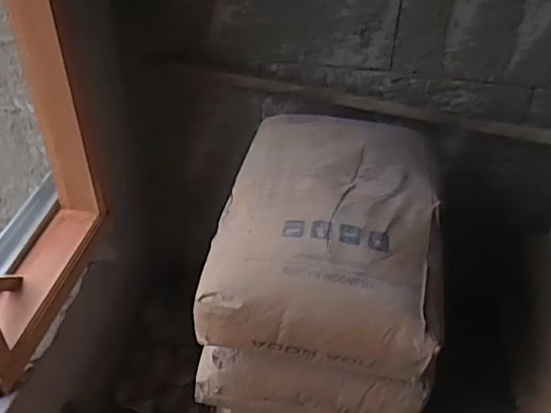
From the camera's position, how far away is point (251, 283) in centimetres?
85.4

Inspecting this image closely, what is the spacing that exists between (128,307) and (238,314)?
78.7 cm

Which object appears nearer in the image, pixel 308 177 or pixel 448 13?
pixel 308 177

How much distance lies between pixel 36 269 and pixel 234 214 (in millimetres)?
451

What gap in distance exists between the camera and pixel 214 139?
1.45 meters

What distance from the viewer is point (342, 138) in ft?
3.55

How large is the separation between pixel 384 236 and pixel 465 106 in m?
0.56

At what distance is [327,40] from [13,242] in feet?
2.60

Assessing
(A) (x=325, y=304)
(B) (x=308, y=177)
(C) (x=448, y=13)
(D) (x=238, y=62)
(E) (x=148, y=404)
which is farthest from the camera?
(E) (x=148, y=404)

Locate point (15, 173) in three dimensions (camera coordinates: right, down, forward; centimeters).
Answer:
(-73.3, -9.4, 163.6)

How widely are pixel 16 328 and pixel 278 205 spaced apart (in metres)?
0.53

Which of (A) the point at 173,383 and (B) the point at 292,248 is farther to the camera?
(A) the point at 173,383

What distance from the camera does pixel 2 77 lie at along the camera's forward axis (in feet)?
4.77

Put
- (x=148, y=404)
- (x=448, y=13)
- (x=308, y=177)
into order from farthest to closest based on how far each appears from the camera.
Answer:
(x=148, y=404)
(x=448, y=13)
(x=308, y=177)

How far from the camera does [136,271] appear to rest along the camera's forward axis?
5.115 ft

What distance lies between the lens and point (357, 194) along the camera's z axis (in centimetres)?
96.7

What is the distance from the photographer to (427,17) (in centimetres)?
121.0

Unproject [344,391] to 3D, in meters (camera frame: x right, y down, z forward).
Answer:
(0.115, 0.306, 0.966)

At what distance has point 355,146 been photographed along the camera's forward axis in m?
1.06

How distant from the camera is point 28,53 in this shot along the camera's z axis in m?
1.06

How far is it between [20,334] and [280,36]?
0.80 m

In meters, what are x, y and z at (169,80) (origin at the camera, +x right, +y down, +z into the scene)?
(-0.258, -0.306, 1.413)

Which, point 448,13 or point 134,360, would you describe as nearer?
point 448,13
